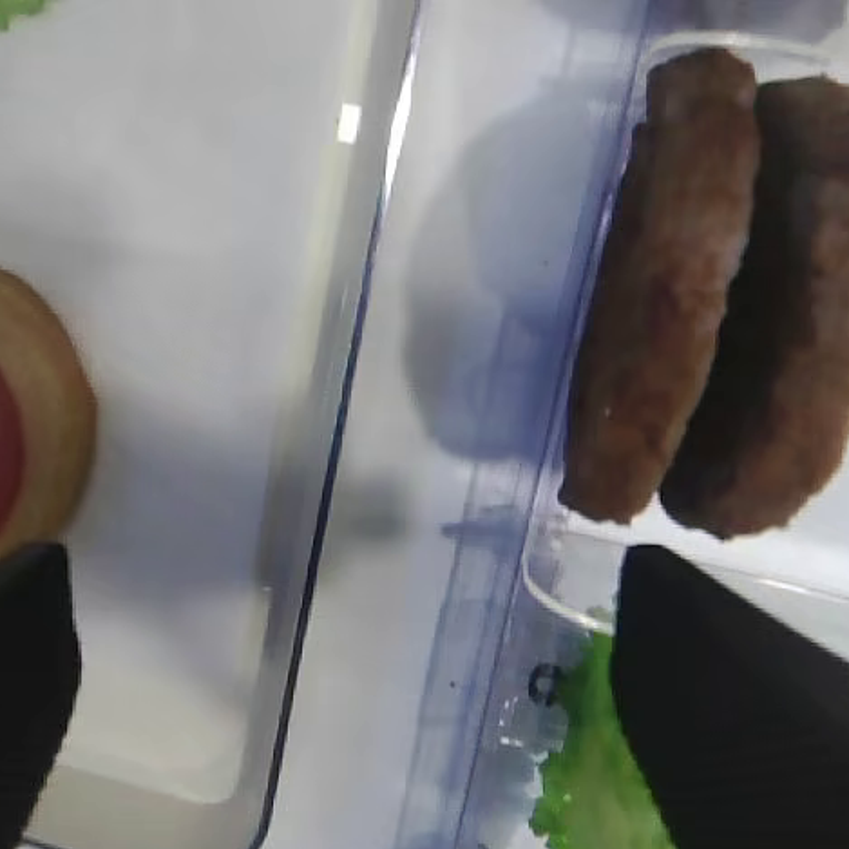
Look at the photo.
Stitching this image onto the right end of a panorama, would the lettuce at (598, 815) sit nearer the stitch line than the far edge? no
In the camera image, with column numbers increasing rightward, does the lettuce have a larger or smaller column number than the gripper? larger
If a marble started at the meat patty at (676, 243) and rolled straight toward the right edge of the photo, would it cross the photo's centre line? no
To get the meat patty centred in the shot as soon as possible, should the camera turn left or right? right
